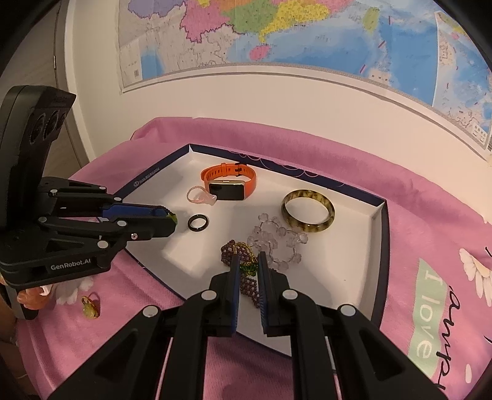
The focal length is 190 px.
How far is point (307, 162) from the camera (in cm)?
28.2
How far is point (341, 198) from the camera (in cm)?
20.7
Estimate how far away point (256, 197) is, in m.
0.226
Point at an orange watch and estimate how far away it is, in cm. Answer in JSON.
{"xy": [236, 189], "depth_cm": 21.2}
